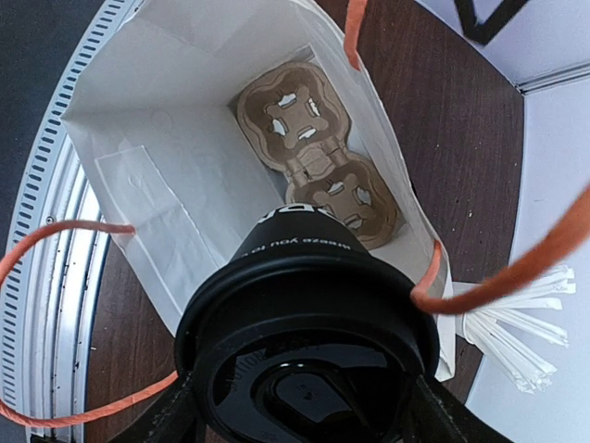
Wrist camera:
depth at the surface at x=540, y=379: 25.7 cm
viewer distance to the surface at x=57, y=312: 28.3 cm
the surface at x=57, y=312 ↔ the surface at x=500, y=114 distance: 83.5 cm
d(the surface at x=469, y=113, the surface at x=80, y=173): 62.5 cm
the surface at x=80, y=173 camera distance: 29.2 cm
the surface at x=469, y=113 camera distance: 50.6 cm
the surface at x=433, y=326 depth value: 8.6 cm
the surface at x=313, y=123 range from camera: 33.4 cm
